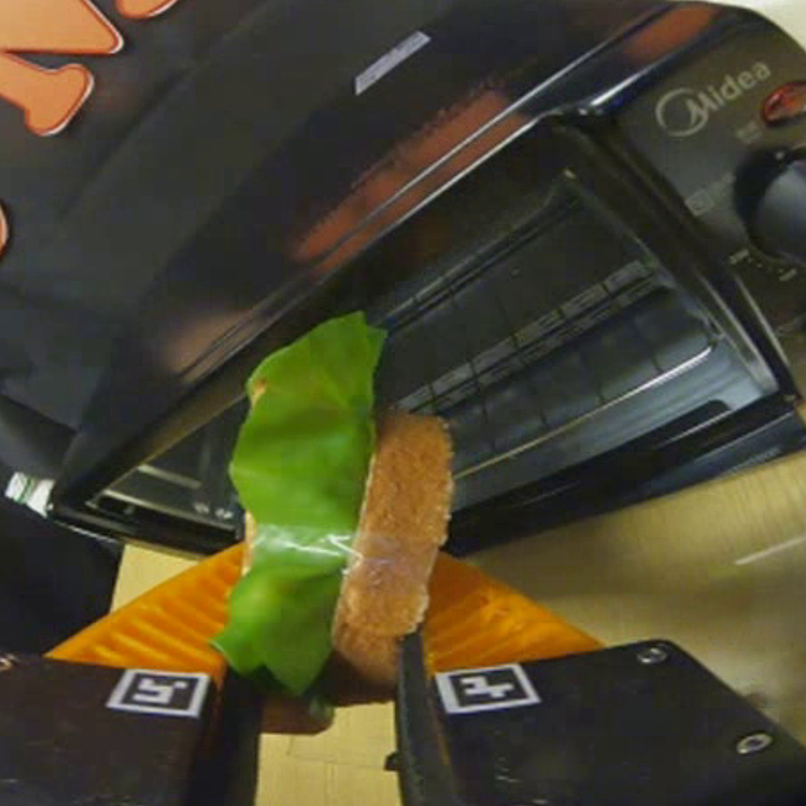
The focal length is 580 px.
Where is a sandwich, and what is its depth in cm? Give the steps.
Location: (337, 459)
Opposite edges: (245, 510), (445, 530)
Size in pixels = sqrt((445 - 245)**2 + (530 - 510)**2) = 201 px
Physical size ~ 3.7 cm
Depth = focal length * physical size / size in pixels = 580 * 3.7 / 201 = 10.7 cm
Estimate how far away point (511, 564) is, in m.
0.26
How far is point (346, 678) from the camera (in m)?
0.09
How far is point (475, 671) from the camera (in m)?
0.07
